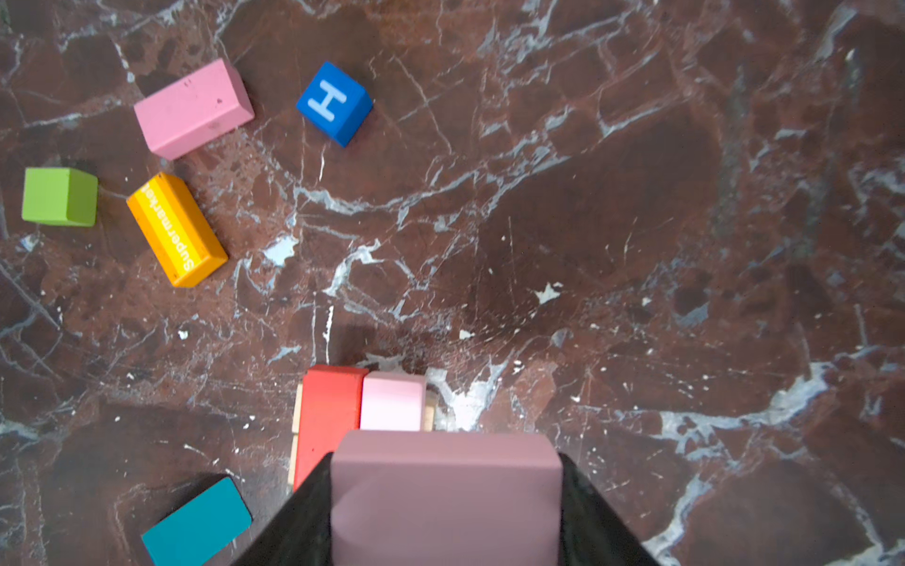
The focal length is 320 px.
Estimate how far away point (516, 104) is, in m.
0.18
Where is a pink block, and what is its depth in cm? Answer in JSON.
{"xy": [190, 112], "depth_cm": 18.5}
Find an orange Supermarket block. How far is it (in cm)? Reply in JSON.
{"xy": [177, 230], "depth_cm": 18.4}
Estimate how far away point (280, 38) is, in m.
0.20
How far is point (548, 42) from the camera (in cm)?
18.3
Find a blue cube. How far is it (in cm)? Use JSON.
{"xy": [334, 103], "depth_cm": 17.7}
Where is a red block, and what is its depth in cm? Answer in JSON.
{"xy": [331, 399], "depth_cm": 15.4}
